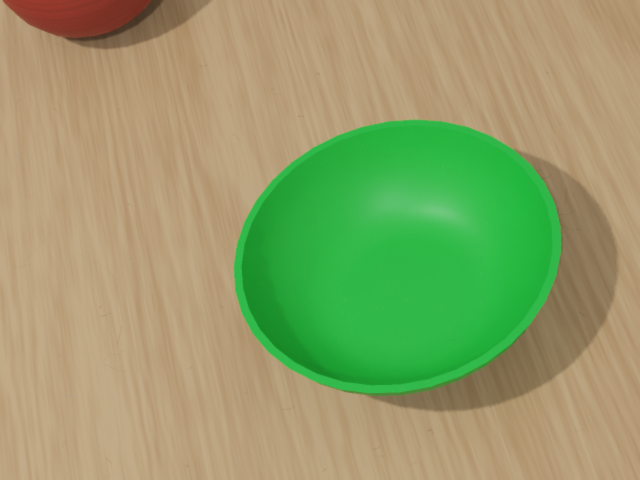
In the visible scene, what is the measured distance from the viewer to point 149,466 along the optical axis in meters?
0.523

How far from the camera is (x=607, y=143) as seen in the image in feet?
1.851

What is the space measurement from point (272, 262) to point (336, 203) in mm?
37

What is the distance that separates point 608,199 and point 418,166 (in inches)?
2.90

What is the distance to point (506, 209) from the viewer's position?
21.10 inches

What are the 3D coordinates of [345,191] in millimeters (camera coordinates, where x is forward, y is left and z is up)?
(557, -10, 19)

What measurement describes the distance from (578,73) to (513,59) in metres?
0.029

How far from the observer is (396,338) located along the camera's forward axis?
528 mm

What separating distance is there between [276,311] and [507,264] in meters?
0.087

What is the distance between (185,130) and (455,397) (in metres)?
0.179

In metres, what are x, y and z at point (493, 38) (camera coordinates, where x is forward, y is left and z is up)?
(0.608, -0.074, 0.085)

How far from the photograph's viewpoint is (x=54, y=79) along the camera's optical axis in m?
0.649

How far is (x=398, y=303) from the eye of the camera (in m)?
0.536

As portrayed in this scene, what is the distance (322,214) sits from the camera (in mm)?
555

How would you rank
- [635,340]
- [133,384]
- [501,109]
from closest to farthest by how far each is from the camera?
[635,340]
[133,384]
[501,109]

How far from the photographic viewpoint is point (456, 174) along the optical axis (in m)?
0.548

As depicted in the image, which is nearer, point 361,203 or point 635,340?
point 635,340

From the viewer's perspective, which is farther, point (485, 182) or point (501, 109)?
point (501, 109)

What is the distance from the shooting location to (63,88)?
0.644 metres

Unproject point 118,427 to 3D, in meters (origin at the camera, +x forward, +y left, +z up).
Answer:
(0.535, 0.075, -0.070)

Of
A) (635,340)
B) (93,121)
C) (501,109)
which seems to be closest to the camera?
(635,340)

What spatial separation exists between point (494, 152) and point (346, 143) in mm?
57
